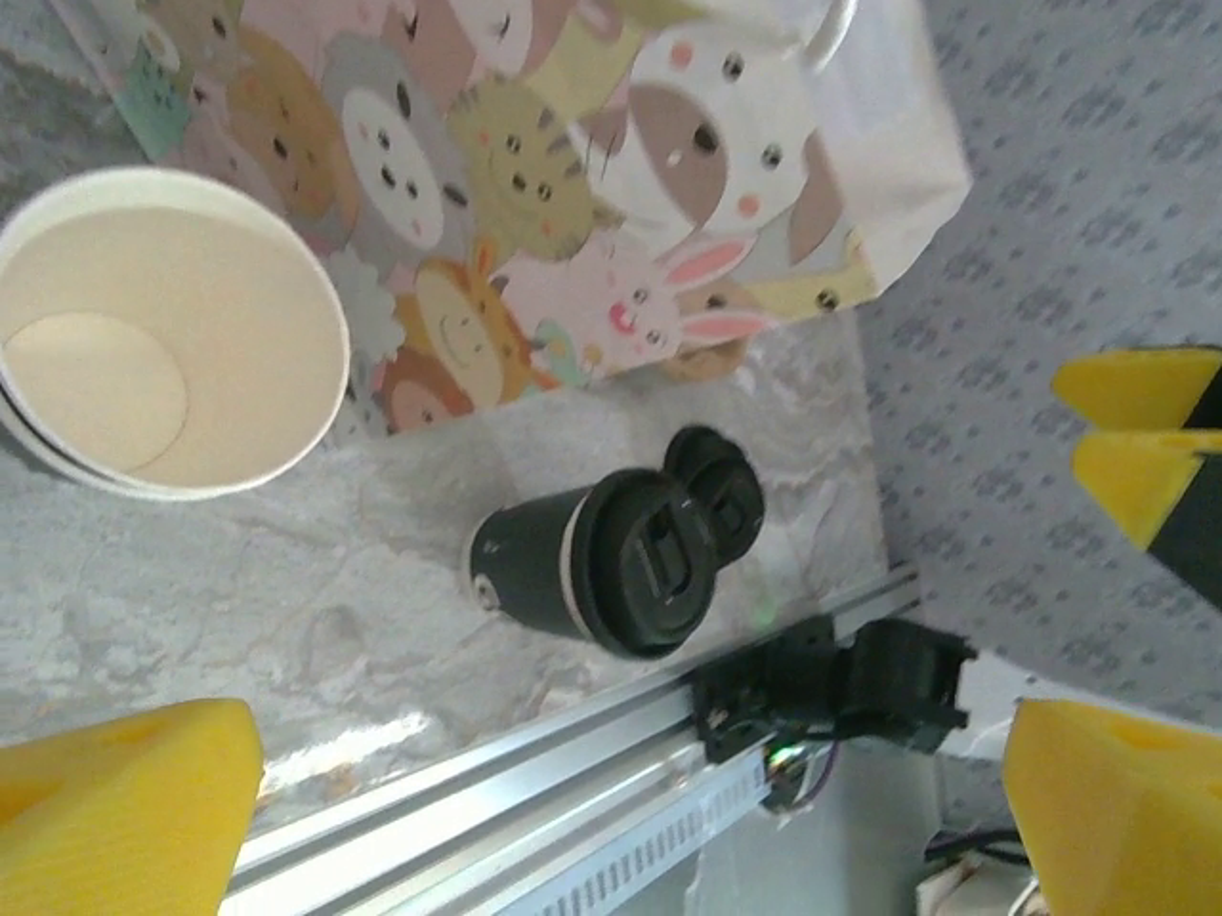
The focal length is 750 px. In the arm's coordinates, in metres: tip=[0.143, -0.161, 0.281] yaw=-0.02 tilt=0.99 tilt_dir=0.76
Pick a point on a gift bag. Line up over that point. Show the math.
Gift bag: pixel (545, 195)
Going straight down, the gripper lands at: (96, 642)
Error right in the picture ≈ 0.052 m
Error up in the picture ≈ 0.128 m
Picture right, in the arm's axes = (cos(yaw), sin(yaw)) = (cos(-0.02), sin(-0.02)) = (1.000, -0.020)
Picture up, in the arm's axes = (-sin(yaw), cos(yaw)) = (0.020, 1.000)
Move = error right × picture right + error up × picture up = 0.052 × (1.000, -0.020) + 0.128 × (0.020, 1.000) = (0.055, 0.127) m
New position = tip + move = (0.143, -0.161) + (0.055, 0.127) = (0.198, -0.034) m
Length of the move = √(0.055² + 0.127²) = 0.138 m
Already lined up (within 0.02 m)? 0.138 ≥ 0.02, so no
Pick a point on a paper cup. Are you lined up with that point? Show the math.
Paper cup: pixel (176, 333)
Going straight down, the gripper lands at: (96, 642)
Error right in the picture ≈ 0.005 m
Error up in the picture ≈ 0.115 m
Picture right, in the arm's axes = (cos(yaw), sin(yaw)) = (cos(-0.02), sin(-0.02)) = (1.000, -0.020)
Picture up, in the arm's axes = (-sin(yaw), cos(yaw)) = (0.020, 1.000)
Move = error right × picture right + error up × picture up = 0.005 × (1.000, -0.020) + 0.115 × (0.020, 1.000) = (0.007, 0.115) m
New position = tip + move = (0.143, -0.161) + (0.007, 0.115) = (0.150, -0.046) m
Length of the move = √(0.007² + 0.115²) = 0.115 m
Lined up (within 0.02 m)? 0.115 ≥ 0.02, so no
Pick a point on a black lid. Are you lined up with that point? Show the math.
Black lid: pixel (652, 554)
Going straight down, the gripper lands at: (96, 642)
Error right in the picture ≈ 0.179 m
Error up in the picture ≈ 0.037 m
Picture right, in the arm's axes = (cos(yaw), sin(yaw)) = (cos(-0.02), sin(-0.02)) = (1.000, -0.020)
Picture up, in the arm's axes = (-sin(yaw), cos(yaw)) = (0.020, 1.000)
Move = error right × picture right + error up × picture up = 0.179 × (1.000, -0.020) + 0.037 × (0.020, 1.000) = (0.180, 0.033) m
New position = tip + move = (0.143, -0.161) + (0.180, 0.033) = (0.323, -0.128) m
Length of the move = √(0.180² + 0.033²) = 0.183 m
Lined up (within 0.02 m)? 0.183 ≥ 0.02, so no
